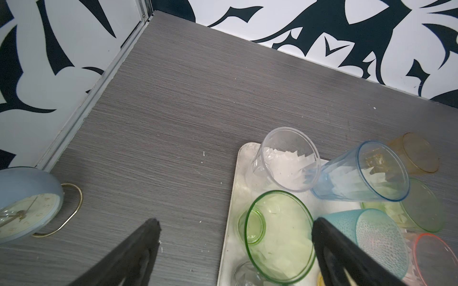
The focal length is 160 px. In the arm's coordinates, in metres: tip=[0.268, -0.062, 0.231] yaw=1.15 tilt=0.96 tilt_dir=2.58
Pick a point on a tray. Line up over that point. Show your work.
Tray: pixel (234, 255)
Where the gripper would land: (209, 226)
Error right in the picture ≈ 0.045 m
Error up in the picture ≈ -0.041 m
Picture right, in the arm's axes = (cos(yaw), sin(yaw)) = (cos(1.15), sin(1.15)) = (0.408, 0.913)
Picture up, in the arm's axes = (-sin(yaw), cos(yaw)) = (-0.913, 0.408)
Move = error right · picture right + error up · picture up = 0.045 · (0.408, 0.913) + (-0.041) · (-0.913, 0.408) = (0.056, 0.024) m
New position = tip + move = (0.268, -0.062) + (0.056, 0.024) = (0.324, -0.038) m
Length of the move = √(0.056² + 0.024²) = 0.061 m
Already lined up (within 0.02 m)? 0.061 ≥ 0.02, so no
